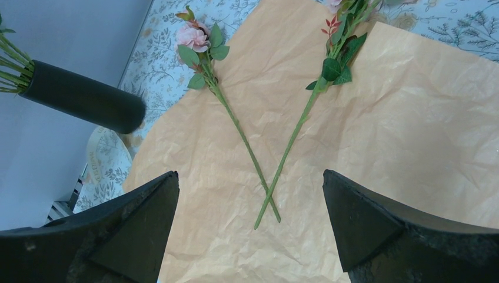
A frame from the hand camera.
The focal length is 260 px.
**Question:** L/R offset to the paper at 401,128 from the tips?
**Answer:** Right by 179 mm.

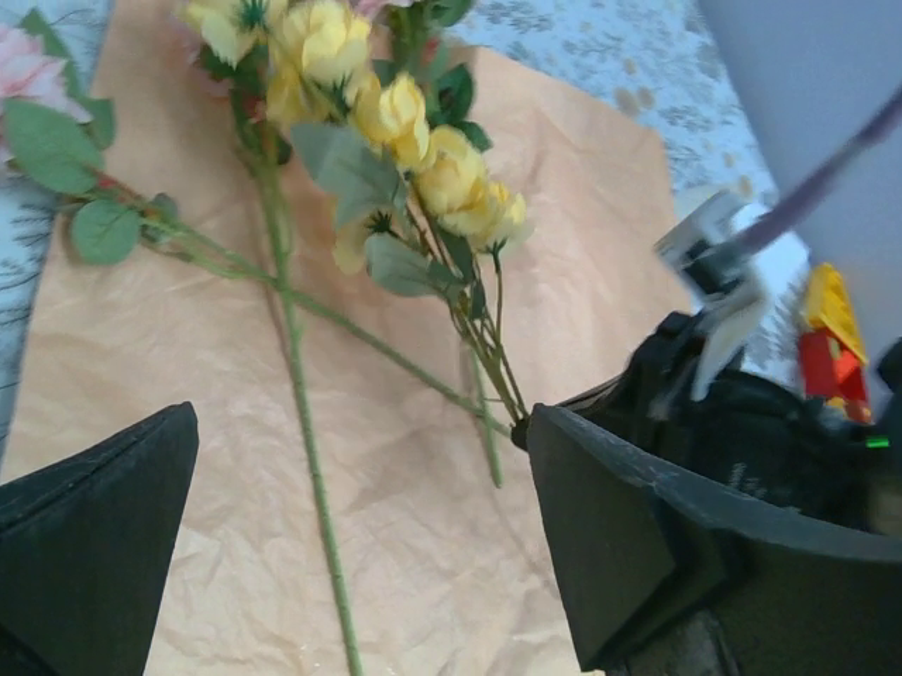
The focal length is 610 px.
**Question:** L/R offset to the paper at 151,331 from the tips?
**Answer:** Left by 117 mm.

